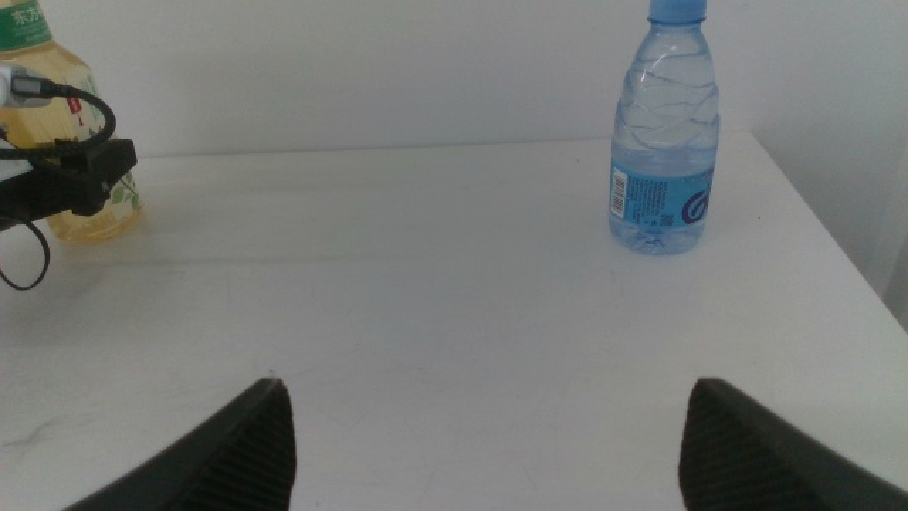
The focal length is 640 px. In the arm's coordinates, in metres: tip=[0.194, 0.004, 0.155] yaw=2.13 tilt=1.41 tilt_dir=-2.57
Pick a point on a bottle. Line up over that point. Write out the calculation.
Bottle: at (667, 115)
Where the gripper would land: below the image
Gap right in the image ≈ 0.120 m
Gap up in the image ≈ 0.299 m
Image right, in the arm's axes = (cos(yaw), sin(yaw)) = (cos(2.13), sin(2.13)) = (-0.531, 0.848)
Image up, in the arm's axes = (-sin(yaw), cos(yaw)) = (-0.848, -0.531)
Move = gap right * image right + gap up * image up = 0.120 * (-0.531, 0.848) + 0.299 * (-0.848, -0.531) = (-0.317, -0.057) m
Goal = tip + move = (0.194, 0.004) + (-0.317, -0.057) = (-0.123, -0.053) m
Distance to move = sqrt((-0.317)^2 + (-0.057)^2) = 0.322 m
Lined up already (within 0.02 m)? 0.322 >= 0.02, so no
